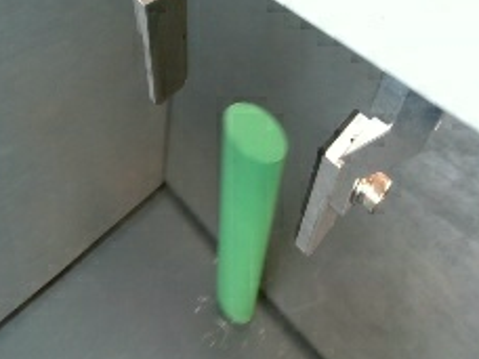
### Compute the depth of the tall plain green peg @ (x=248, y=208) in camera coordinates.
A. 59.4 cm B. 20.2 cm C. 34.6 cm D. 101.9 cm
B

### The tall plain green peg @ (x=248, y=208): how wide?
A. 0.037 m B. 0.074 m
A

